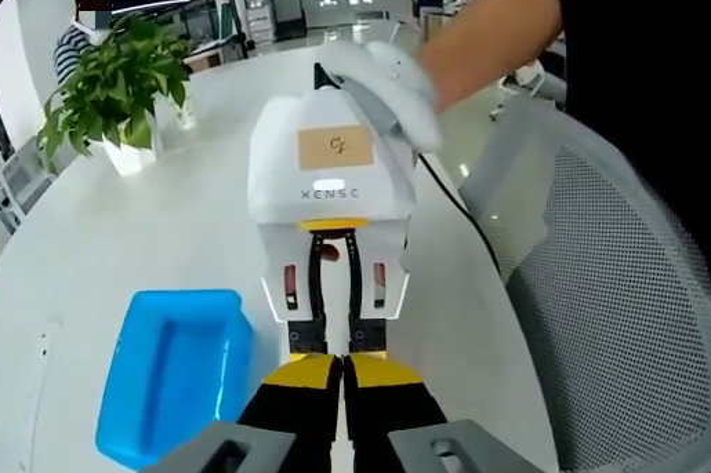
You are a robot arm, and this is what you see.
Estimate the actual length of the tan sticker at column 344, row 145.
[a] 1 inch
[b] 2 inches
[a] 1 inch
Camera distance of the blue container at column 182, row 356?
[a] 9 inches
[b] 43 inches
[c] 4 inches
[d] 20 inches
[a] 9 inches
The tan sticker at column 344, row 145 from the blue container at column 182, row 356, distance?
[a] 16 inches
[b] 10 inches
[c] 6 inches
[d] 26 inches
[b] 10 inches
